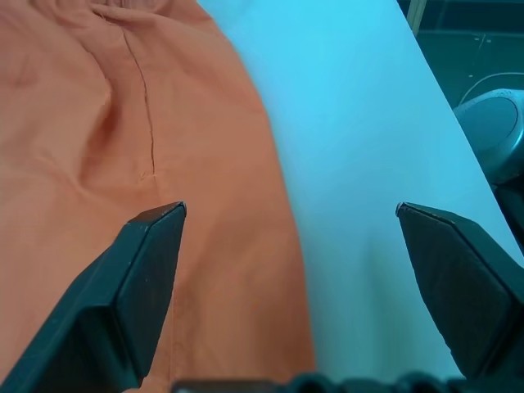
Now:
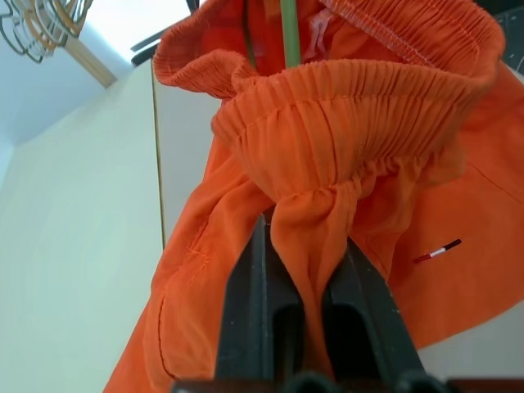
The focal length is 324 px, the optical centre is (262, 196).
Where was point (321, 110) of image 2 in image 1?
moved
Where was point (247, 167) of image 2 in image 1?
moved
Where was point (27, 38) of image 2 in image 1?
out of view
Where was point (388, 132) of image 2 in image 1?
moved
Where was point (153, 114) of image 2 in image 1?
out of view
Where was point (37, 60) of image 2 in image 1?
out of view
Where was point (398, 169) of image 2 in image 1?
moved
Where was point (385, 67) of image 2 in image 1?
moved
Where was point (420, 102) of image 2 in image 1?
moved
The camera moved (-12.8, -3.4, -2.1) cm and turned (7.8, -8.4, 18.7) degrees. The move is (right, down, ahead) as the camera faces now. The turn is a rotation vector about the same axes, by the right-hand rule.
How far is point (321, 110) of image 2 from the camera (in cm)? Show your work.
In image 1: it moved, so can't triangulate
Estimated depth: about 6.7 cm
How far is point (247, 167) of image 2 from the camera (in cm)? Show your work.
In image 1: it moved, so can't triangulate
Estimated depth: about 7.6 cm
